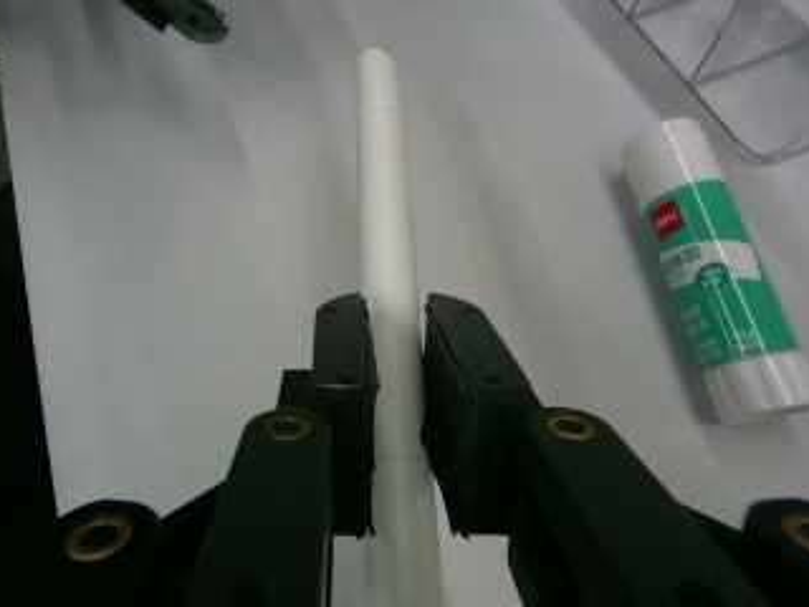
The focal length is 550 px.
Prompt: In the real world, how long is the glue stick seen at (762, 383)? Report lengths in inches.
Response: 3.8 inches.

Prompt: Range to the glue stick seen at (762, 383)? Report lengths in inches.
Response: 5.8 inches.

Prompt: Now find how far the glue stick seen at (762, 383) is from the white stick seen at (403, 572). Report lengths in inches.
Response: 5.1 inches.

